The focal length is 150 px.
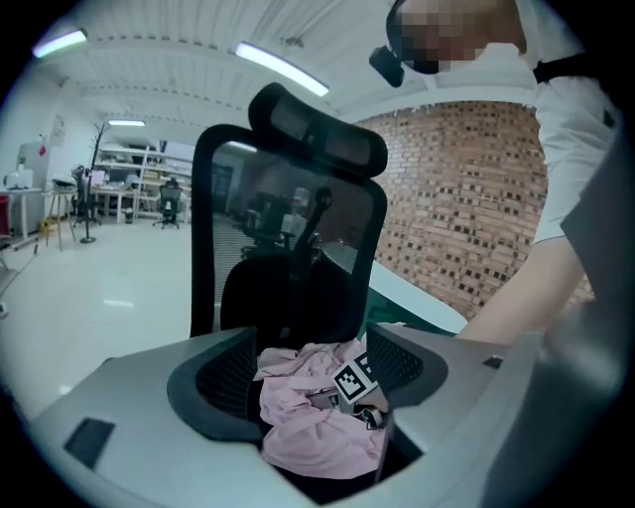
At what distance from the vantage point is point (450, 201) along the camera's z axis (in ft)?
3.135

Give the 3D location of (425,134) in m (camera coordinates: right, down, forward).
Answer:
(1.097, -1.175, 1.067)

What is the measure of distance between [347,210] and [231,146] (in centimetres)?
29.9

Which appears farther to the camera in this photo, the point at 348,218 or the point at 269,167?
the point at 348,218

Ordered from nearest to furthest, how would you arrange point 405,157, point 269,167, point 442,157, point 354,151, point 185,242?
point 269,167
point 354,151
point 442,157
point 405,157
point 185,242

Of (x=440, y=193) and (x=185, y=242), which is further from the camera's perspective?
(x=185, y=242)

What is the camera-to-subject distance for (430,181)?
1.086m

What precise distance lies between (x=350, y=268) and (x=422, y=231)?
115.6 cm

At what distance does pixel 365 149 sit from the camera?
32.6 cm

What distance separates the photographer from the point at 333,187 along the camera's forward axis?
341 mm

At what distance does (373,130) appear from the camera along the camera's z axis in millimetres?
1543

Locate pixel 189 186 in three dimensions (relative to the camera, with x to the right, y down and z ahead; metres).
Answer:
(-3.677, -1.889, 3.348)

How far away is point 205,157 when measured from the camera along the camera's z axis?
8.80 inches

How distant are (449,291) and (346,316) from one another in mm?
1130

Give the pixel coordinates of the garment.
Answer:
(308, 437)

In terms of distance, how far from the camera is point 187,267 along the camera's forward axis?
5.304 feet

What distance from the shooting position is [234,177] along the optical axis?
0.256 m

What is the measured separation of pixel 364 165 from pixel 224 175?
1.065ft
